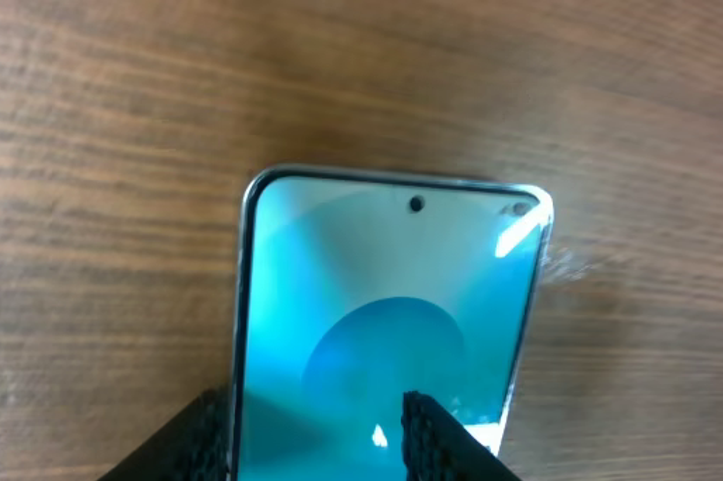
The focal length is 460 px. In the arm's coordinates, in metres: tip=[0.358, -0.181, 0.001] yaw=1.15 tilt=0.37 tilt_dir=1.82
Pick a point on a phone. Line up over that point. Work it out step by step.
Phone: pixel (388, 262)
Going straight down, the gripper lands at: (314, 408)
Gap right in the picture ≈ 0.017 m
Gap up in the picture ≈ 0.032 m
Picture right, in the arm's axes = (cos(yaw), sin(yaw)) = (cos(1.15), sin(1.15)) = (0.408, 0.913)
Picture up, in the arm's axes = (-sin(yaw), cos(yaw)) = (-0.913, 0.408)
Move = gap right * picture right + gap up * picture up = 0.017 * (0.408, 0.913) + 0.032 * (-0.913, 0.408) = (-0.022, 0.029) m
Target = tip + move = (0.358, -0.181) + (-0.022, 0.029) = (0.336, -0.152) m
Length of the move = sqrt((-0.022)^2 + 0.029^2) = 0.036 m
Already lined up (within 0.02 m)? 0.036 >= 0.02, so no
